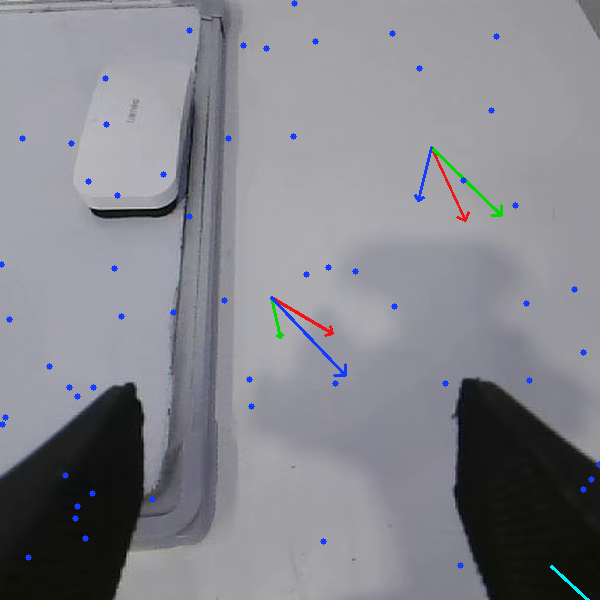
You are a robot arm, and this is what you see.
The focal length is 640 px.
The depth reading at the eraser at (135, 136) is 15.7 in.
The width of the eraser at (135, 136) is 2.5 in.
